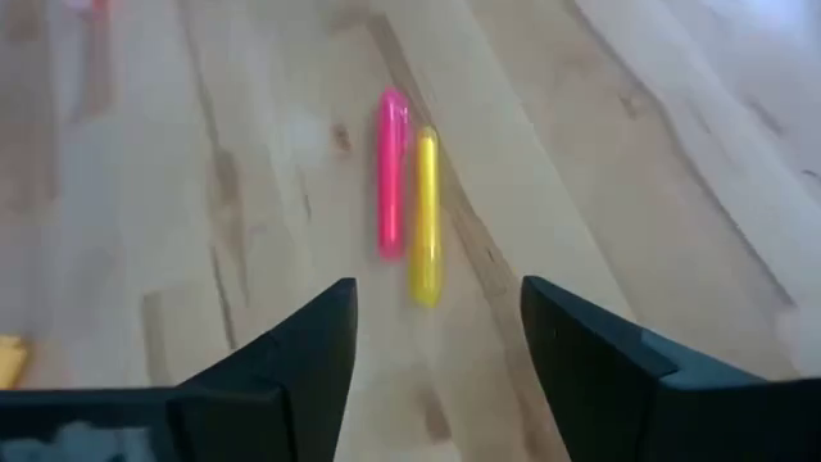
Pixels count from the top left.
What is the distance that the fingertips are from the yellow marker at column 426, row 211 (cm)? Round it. 9 cm
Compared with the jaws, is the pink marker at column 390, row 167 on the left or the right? left
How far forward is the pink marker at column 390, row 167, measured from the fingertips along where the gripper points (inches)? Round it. 4 in
